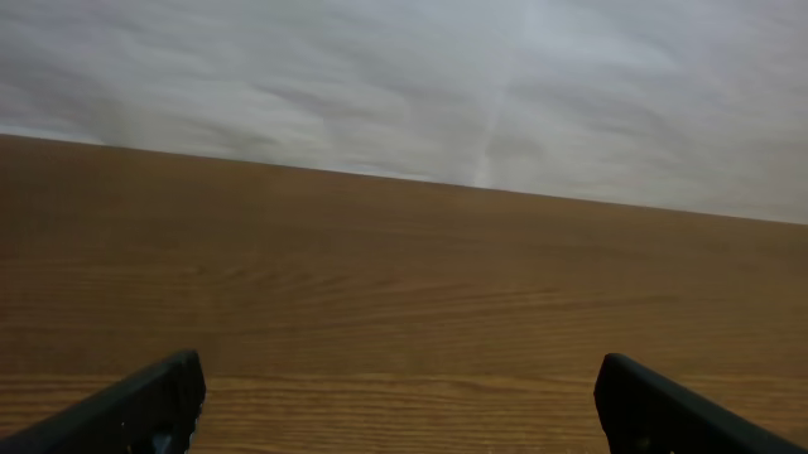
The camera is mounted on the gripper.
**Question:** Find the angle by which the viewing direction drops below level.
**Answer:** 29°

